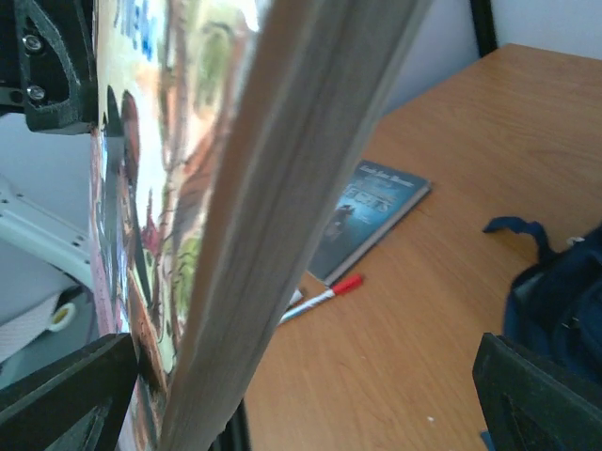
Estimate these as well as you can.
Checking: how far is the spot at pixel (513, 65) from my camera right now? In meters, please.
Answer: 0.684 m
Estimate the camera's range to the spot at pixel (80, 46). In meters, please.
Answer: 0.134 m
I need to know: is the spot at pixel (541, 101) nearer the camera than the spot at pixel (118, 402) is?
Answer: no
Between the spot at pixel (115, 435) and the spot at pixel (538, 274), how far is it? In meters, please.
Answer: 0.354 m
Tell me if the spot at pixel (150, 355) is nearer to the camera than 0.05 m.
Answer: no
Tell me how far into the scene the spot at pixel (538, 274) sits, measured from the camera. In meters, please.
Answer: 0.328 m
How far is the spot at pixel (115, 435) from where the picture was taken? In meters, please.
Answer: 0.084 m
